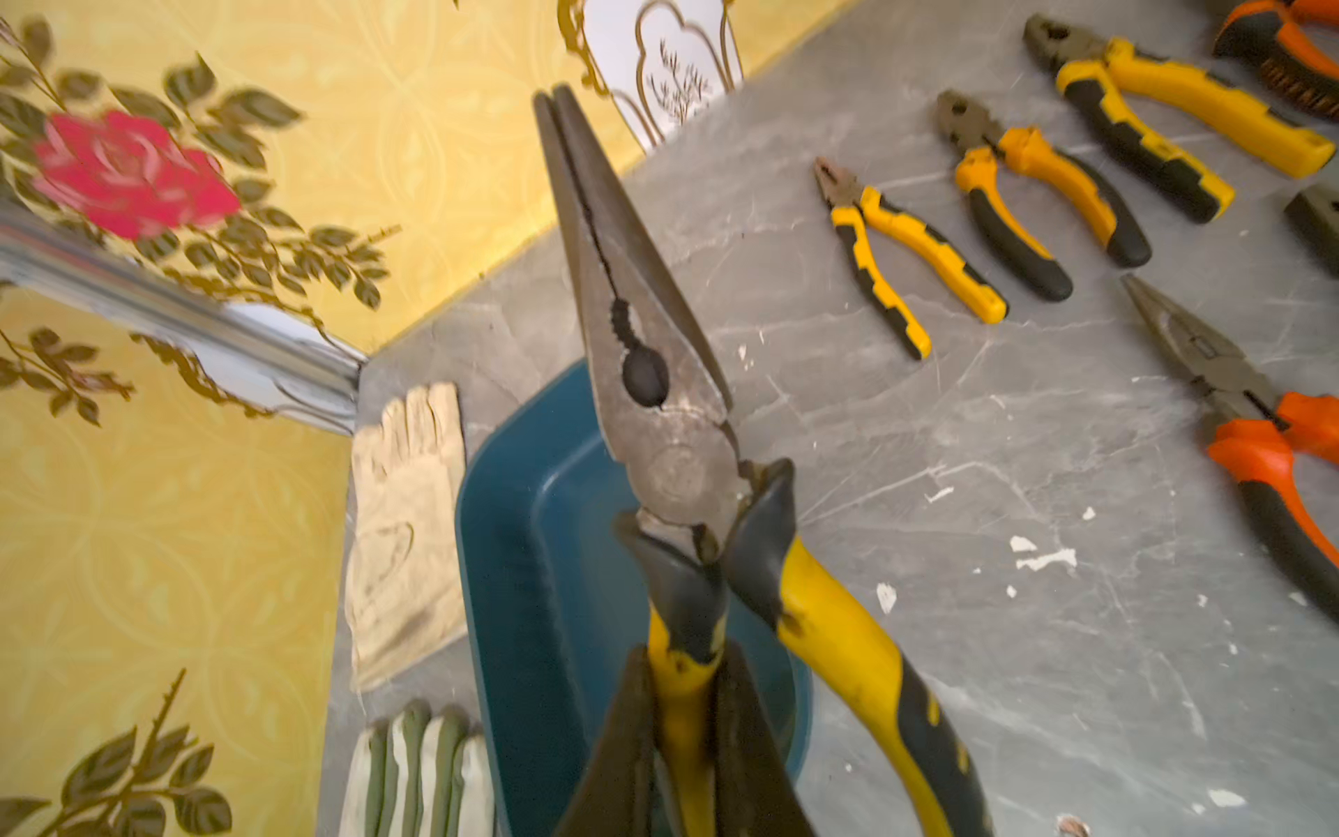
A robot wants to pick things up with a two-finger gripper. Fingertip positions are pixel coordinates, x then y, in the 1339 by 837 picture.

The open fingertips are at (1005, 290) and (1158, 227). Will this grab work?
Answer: No

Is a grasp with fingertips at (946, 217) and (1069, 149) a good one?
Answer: Yes

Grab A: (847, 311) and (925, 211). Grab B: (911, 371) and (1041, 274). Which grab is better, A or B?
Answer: A

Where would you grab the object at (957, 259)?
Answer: [[828, 293], [945, 211]]

